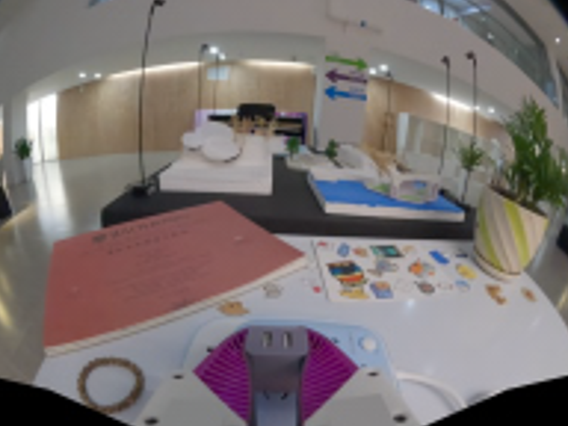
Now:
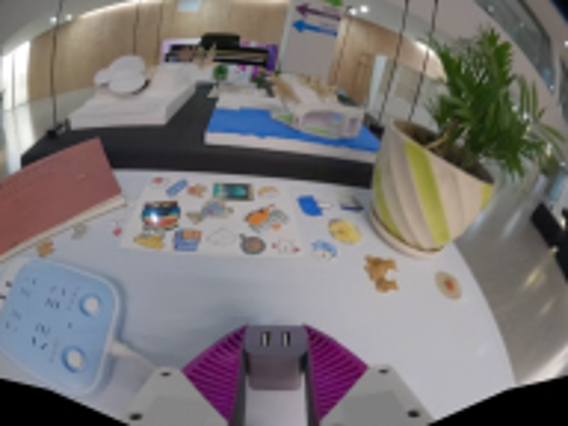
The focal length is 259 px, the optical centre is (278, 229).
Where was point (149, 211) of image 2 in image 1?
[334, 270]
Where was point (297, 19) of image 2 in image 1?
[328, 86]
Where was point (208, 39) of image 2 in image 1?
[245, 110]
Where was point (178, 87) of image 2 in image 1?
[267, 158]
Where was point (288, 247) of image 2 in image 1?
[446, 286]
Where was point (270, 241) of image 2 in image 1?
[435, 283]
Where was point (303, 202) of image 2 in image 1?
[434, 255]
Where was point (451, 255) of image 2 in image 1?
[524, 277]
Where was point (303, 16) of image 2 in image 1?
[333, 82]
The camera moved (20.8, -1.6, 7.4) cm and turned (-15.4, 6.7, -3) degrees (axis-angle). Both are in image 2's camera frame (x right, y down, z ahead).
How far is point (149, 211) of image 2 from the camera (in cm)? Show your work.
Match in image 1: (334, 270)
Lens distortion: too large to triangulate
Depth ≈ 30.9 cm
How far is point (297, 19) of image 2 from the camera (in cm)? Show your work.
Match in image 1: (328, 86)
Lens distortion: too large to triangulate
Depth ≈ 230.8 cm
